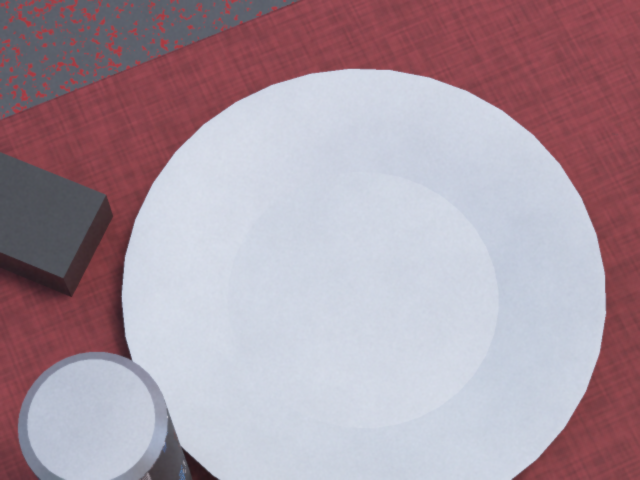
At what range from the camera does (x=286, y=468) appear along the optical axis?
2.238 feet

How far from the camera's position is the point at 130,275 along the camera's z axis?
0.708m

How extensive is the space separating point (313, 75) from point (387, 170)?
56 millimetres

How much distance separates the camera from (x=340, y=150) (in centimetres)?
74.1

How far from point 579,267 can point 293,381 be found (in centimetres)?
13.6

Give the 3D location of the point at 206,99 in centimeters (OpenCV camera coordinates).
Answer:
(-5.4, -6.6, 76.0)

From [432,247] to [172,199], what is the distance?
11.9 centimetres

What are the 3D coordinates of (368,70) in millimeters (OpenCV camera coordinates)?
(22, -78, 744)

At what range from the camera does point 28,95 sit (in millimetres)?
1778

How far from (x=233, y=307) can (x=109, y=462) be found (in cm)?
16.8

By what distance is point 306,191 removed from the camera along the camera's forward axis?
0.738 meters

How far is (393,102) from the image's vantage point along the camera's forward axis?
2.434 feet

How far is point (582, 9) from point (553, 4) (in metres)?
0.014

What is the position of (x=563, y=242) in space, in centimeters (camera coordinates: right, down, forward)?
(10.8, 0.1, 71.7)

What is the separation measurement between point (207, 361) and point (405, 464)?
9.7 cm

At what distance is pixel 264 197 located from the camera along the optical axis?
0.736 meters

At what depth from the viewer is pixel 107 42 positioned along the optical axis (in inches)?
70.92

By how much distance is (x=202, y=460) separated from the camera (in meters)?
0.678
